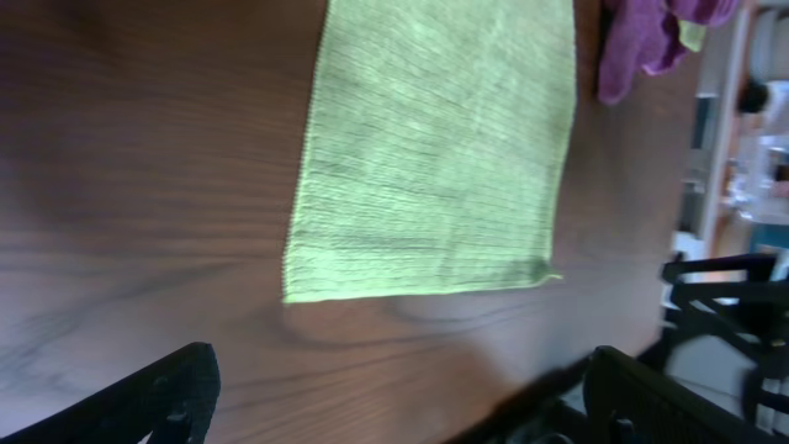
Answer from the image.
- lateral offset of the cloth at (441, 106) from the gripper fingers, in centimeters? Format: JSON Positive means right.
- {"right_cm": 3.4}
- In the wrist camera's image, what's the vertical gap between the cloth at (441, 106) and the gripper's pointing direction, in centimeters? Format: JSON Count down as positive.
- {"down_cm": -1.6}
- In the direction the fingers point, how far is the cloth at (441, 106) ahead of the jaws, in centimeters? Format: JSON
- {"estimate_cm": 25.0}
